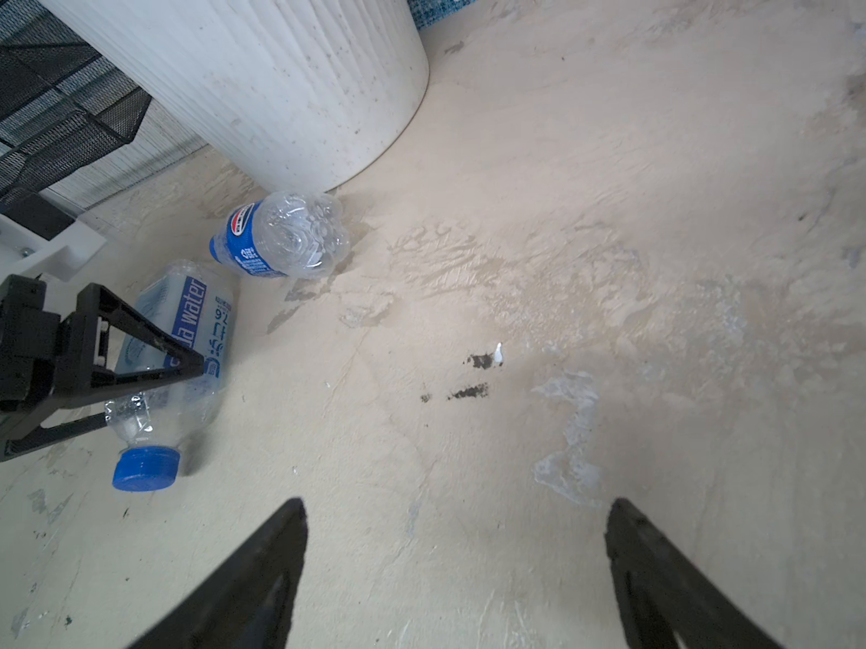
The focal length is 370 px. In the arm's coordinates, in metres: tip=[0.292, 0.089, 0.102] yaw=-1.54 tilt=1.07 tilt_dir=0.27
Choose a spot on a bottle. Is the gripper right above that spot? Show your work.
Bottle: at (281, 235)
Where the gripper would land: (531, 542)
Gap right in the picture ≈ -0.137 m
Gap up in the picture ≈ 0.171 m
Picture right, in the arm's axes = (cos(yaw), sin(yaw)) = (cos(-1.54), sin(-1.54)) = (0.031, -1.000)
Picture up, in the arm's axes = (-sin(yaw), cos(yaw)) = (1.000, 0.031)
Move = gap right * picture right + gap up * picture up = -0.137 * (0.031, -1.000) + 0.171 * (1.000, 0.031) = (0.167, 0.142) m
New position = tip + move = (0.292, 0.089) + (0.167, 0.142) = (0.459, 0.231) m
Distance to move = sqrt(0.167^2 + 0.142^2) = 0.219 m
Lined up (within 0.02 m)? 0.219 >= 0.02, so no
